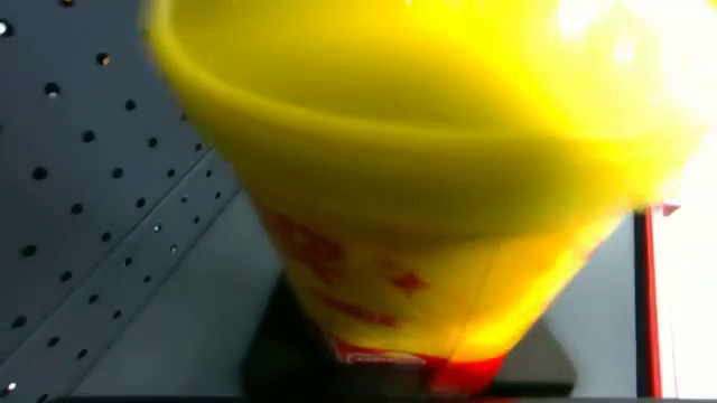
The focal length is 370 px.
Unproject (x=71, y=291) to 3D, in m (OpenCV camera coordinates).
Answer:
(-0.150, 0.044, 0.192)

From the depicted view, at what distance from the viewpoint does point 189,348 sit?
21.6cm

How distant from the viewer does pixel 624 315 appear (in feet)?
0.692

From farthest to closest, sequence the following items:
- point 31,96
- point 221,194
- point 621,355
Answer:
point 221,194, point 621,355, point 31,96

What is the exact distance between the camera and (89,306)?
202mm

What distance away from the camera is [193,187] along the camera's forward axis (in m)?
0.250

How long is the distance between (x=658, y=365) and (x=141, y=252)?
0.303 metres

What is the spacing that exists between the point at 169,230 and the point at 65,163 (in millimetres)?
77

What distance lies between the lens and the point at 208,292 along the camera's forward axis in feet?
0.778

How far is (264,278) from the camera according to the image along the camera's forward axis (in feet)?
0.790

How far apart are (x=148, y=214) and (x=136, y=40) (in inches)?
3.84

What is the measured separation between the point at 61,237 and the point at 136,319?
2.91 inches

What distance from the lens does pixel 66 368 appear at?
0.199 meters

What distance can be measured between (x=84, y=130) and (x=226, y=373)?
147 mm

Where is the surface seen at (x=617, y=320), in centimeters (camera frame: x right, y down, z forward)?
(15.1, 6.5, 20.9)

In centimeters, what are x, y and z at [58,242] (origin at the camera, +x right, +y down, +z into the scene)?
(-14.6, 1.7, 17.9)

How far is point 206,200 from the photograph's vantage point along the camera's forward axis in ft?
0.863

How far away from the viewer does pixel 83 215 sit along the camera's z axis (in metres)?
0.186

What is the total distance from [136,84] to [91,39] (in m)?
0.029

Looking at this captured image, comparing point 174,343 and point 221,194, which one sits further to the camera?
point 221,194

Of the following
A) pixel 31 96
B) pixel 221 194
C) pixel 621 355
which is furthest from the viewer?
pixel 221 194

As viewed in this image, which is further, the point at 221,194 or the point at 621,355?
the point at 221,194

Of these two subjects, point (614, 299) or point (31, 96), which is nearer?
point (31, 96)
